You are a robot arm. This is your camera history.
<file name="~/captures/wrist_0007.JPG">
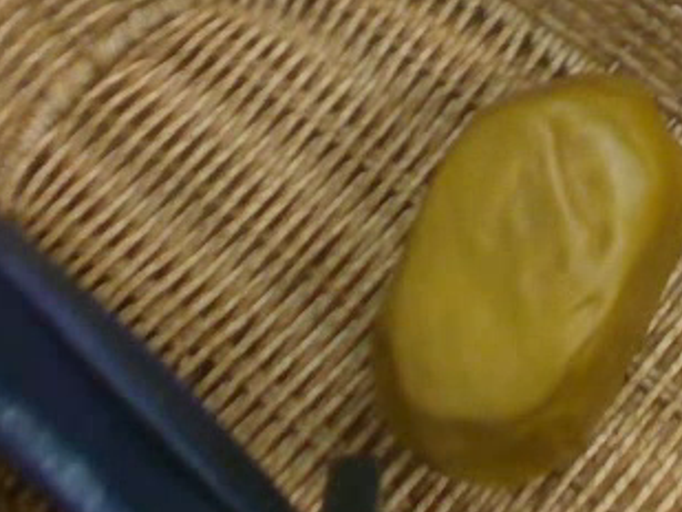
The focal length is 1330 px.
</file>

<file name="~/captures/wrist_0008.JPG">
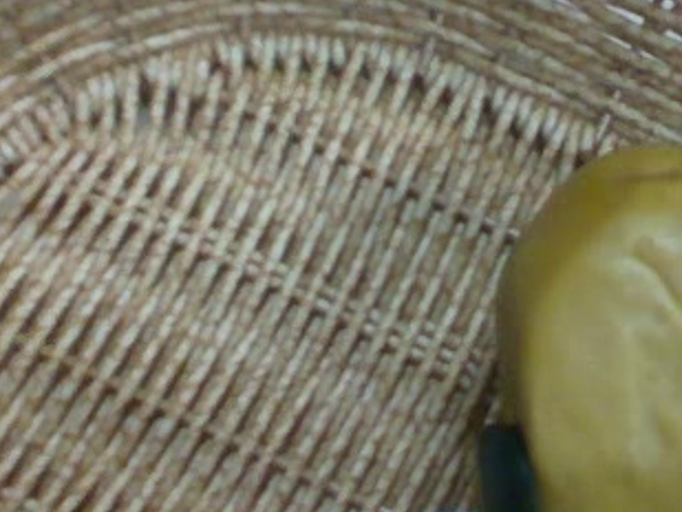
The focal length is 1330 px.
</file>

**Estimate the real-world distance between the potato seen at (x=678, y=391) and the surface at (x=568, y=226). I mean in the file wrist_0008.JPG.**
Best guess: 3.3 centimetres.

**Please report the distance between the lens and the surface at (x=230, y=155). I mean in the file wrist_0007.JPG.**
Around 34.1 centimetres.

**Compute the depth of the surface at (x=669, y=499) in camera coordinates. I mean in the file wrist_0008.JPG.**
The surface at (x=669, y=499) sits about 16.4 centimetres away.

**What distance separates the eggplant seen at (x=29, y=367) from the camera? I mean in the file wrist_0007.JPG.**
Looks like 29.4 centimetres.

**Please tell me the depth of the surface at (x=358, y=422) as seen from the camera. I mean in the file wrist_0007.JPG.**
The surface at (x=358, y=422) sits about 31.9 centimetres away.

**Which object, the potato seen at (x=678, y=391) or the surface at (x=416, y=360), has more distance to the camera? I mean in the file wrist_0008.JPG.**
I'd go with the surface at (x=416, y=360).

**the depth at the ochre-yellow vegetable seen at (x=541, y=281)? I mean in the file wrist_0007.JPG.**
Around 26.1 centimetres.

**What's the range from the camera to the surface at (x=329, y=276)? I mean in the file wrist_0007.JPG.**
Its depth is about 32.9 centimetres.

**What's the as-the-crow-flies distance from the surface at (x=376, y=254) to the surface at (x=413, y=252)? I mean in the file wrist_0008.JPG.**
0.7 centimetres or so.

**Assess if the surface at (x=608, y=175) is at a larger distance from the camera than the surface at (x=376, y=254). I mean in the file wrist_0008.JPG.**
No

